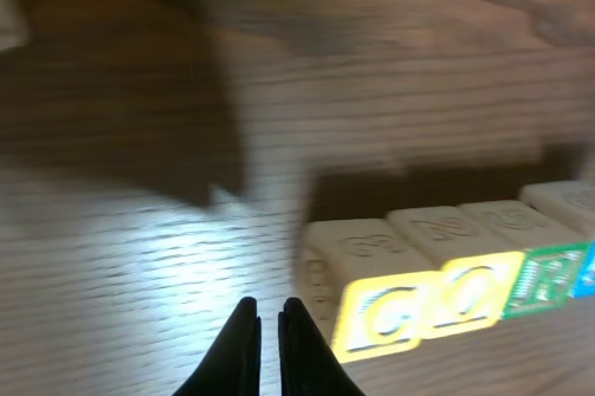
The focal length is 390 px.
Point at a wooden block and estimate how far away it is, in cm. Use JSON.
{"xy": [478, 259], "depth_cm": 11.0}
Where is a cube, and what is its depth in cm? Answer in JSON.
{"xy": [554, 246], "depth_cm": 11.9}
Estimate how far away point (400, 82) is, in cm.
11.3
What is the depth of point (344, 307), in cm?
10.2
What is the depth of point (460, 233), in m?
0.121
